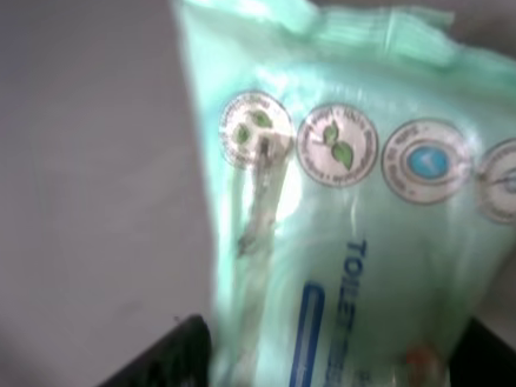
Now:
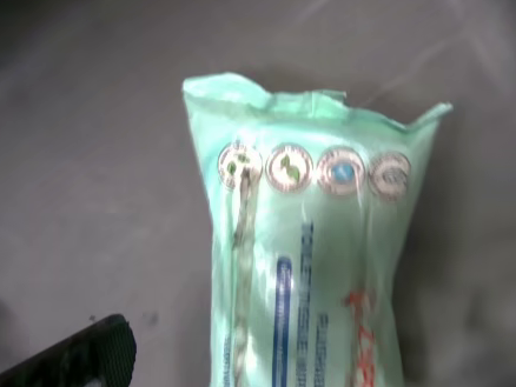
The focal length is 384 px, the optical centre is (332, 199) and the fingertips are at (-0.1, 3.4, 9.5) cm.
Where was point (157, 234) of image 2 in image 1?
[141, 206]
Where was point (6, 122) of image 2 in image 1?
out of view
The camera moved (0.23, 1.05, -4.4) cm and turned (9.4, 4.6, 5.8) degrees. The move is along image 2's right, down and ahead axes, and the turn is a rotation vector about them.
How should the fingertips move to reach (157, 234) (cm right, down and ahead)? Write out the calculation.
Same point in image 1: (141, 206)
Lens distortion: small
With the camera's turn undone = (141, 206) rotated by (-9.4, -4.6, -5.8) degrees = (101, 294)
Parallax in y = 294 − 234 = 60 px
Pixels from centre = 294 − 199 = 95 px
Depth = (focal length × move down − pixels from centre × move ahead) / parallax = (384 × 1.05 − 95 × (-4.4)) / 60 = (403.2 − (-418)) / 60 = 821.2 / 60 = 13.7 cm
Right of the camera = (x − centre x) × depth / focal length = (157 − 332) × 13.7 / 384 = -6.2 cm
Down from the camera = (y − centre y) × depth / focal length = (234 − 199) × 13.7 / 384 = 1.2 cm
Offset = (right, down, depth) − fingertips = (-6.2, 1.2, 13.7) − (-0.1, 3.4, 9.5) = (-6.1, -2.2, 4.2) cm
Would the fingertips close on that exact spot? no
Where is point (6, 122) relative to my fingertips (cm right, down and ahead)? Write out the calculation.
Same point in image 1: out of view, so can't triangulate
Estimated depth ≈ 13.4 cm
Right of the camera ≈ -11.6 cm
Down from the camera ≈ -2.7 cm
Offset = (right, down, depth) − fingertips = (-11.6, -2.7, 13.4) − (-0.1, 3.4, 9.5) = (-11.5, -6.1, 3.9) cm
Would the fingertips close on that exact spot? no
